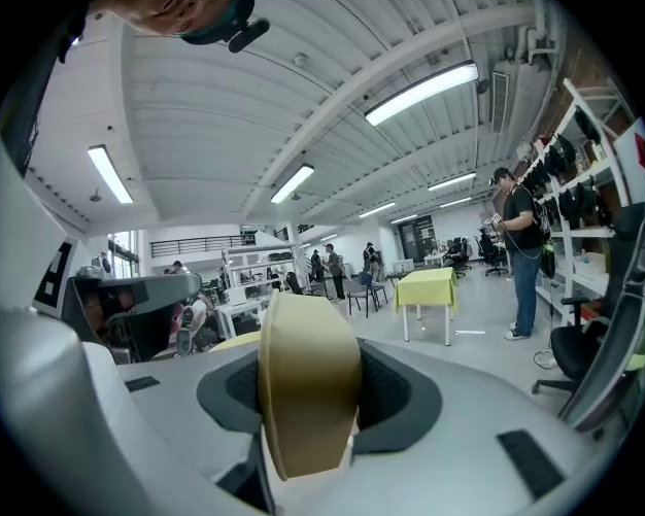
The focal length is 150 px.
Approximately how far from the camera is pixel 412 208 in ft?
16.328

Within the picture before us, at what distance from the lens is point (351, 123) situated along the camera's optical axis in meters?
1.688

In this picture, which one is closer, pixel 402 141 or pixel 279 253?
pixel 402 141

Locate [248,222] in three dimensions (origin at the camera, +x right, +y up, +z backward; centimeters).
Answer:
(-196.6, 94.0, -385.8)

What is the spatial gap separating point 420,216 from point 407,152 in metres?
3.169

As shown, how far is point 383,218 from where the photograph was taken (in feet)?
17.247

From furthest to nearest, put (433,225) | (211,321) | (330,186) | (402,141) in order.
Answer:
(433,225)
(330,186)
(211,321)
(402,141)

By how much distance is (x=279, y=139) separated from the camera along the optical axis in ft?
5.808

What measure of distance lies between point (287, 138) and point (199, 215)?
2828mm

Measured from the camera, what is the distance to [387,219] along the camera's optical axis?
5363 mm

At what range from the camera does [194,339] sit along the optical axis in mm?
2047

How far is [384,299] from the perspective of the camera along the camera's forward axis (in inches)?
150.56

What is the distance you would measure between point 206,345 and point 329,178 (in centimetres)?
404.2

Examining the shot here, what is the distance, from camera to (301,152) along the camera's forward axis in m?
2.152

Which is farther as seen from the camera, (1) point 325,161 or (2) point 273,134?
(1) point 325,161

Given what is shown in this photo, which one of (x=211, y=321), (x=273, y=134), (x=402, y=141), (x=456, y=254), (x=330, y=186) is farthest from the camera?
(x=456, y=254)

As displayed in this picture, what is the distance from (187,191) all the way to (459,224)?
7.352 m

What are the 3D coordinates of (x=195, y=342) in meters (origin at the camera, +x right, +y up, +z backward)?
(-2.229, -1.486, -2.051)

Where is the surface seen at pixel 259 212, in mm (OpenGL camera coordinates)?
(-1770, 1273, -4065)

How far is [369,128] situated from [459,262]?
4.798m

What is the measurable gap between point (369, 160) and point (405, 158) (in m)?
0.747

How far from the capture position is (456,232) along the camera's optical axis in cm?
428.2

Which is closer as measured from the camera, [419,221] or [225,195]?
[225,195]
